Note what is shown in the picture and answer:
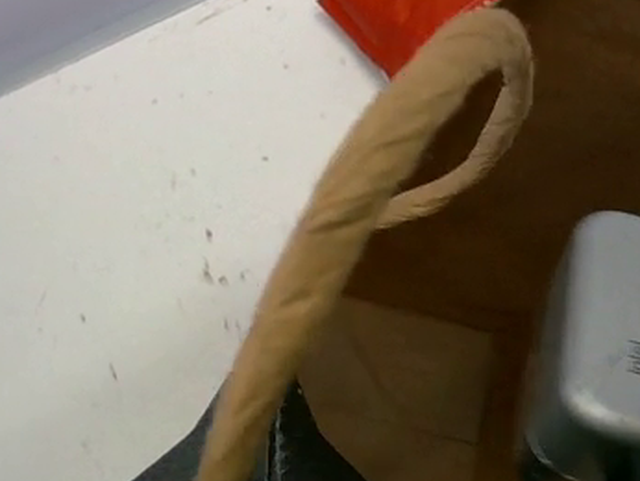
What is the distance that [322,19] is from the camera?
1.921 ft

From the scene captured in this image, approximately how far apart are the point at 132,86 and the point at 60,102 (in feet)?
0.20

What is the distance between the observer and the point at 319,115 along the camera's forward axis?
1.798 ft

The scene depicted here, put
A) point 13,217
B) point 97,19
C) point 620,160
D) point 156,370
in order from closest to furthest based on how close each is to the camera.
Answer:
point 620,160 < point 156,370 < point 13,217 < point 97,19

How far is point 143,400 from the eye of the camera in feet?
1.55

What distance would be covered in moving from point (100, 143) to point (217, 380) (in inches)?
8.65

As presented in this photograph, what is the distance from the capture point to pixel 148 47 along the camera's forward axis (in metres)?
0.60

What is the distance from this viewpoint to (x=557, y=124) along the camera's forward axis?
0.21 m

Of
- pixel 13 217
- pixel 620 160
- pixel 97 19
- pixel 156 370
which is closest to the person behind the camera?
pixel 620 160

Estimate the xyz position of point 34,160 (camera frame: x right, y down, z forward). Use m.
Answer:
(-0.227, -0.063, 0.571)

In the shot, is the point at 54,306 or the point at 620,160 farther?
the point at 54,306

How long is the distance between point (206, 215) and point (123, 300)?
0.280 ft

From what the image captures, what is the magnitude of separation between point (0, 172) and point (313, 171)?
253 millimetres

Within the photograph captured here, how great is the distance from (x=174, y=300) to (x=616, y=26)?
1.242ft

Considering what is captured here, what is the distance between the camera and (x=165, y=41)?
601 millimetres

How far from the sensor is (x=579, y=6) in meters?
0.17

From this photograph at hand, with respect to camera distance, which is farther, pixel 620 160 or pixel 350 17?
pixel 350 17

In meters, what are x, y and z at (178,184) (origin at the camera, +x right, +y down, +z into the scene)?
(-0.106, -0.041, 0.541)

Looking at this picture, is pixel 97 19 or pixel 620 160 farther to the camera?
pixel 97 19

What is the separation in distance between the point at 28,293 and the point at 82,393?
92mm

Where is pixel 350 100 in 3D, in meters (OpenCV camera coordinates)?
(0.022, -0.103, 0.550)

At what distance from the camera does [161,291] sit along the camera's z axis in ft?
1.66

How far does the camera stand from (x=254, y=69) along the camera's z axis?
1.888 feet
